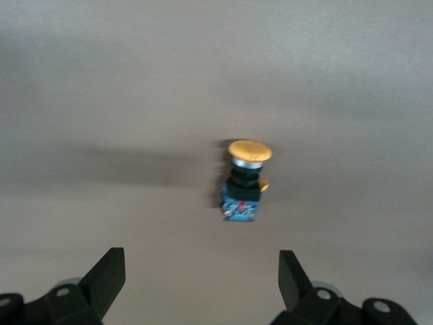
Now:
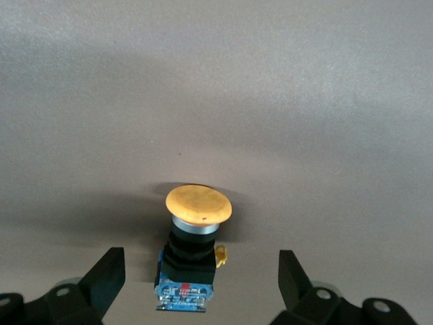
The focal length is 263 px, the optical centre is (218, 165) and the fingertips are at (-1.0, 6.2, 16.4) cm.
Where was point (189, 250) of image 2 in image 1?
[244, 179]
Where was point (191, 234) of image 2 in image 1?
[245, 169]
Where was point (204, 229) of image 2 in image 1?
[255, 165]
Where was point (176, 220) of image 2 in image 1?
[236, 160]
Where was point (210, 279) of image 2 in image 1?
[258, 198]
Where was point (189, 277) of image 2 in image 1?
[245, 197]
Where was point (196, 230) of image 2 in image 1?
[249, 166]
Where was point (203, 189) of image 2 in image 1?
[251, 142]
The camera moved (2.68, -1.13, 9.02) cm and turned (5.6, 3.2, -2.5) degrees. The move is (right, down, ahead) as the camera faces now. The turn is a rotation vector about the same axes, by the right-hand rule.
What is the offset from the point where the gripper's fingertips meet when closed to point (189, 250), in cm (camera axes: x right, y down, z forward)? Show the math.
Same point in image 1: (244, 179)
Lens distortion: small
Corrected for the turn = (244, 179) rotated by (-5.6, -3.2, 2.5) degrees = (228, 206)
Disparity in y = 206 - 250 = -44 px
Pixels from centre = 206 - 165 = 41 px
Depth = (focal length * move down - pixels from centre * move ahead) / disparity = (263 * (-1.13) - 41 * 9.02) / (-44) = (-297.19 - 369.82) / (-44) = -667.01 / (-44) = 15.2 cm
Right of the camera = (x - centre x) * depth / focal length = (189 - 218) * 15.2 / 263 = -1.7 cm
Down from the camera = (y - centre y) * depth / focal length = (250 - 165) * 15.2 / 263 = 4.9 cm
From the fingertips = (right, down, depth) - fingertips = (-1.7, 4.9, 15.2) - (-1.0, 6.2, 16.4) = (-0.7, -1.3, -1.2) cm
Is that point where the fingertips would close? maybe
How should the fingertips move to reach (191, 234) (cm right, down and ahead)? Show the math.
Same point in image 1: (245, 169)
Lens distortion: small
Corrected for the turn = (245, 169) rotated by (-5.6, -3.2, 2.5) degrees = (230, 196)
Disparity in x = 230 - 191 = 39 px
Pixels from centre = 230 - 218 = 12 px
Depth = (focal length * move right - pixels from centre * move ahead) / disparity = (263 * 2.68 - 12 * 9.02) / 39 = (704.84 - 108.24) / 39 = 596.6 / 39 = 15.3 cm
Right of the camera = (x - centre x) * depth / focal length = (191 - 218) * 15.3 / 263 = -1.6 cm
Down from the camera = (y - centre y) * depth / focal length = (234 - 165) * 15.3 / 263 = 4.0 cm
From the fingertips = (right, down, depth) - fingertips = (-1.6, 4.0, 15.3) - (-1.0, 6.2, 16.4) = (-0.6, -2.2, -1.1) cm
Is that point where the fingertips would close? no
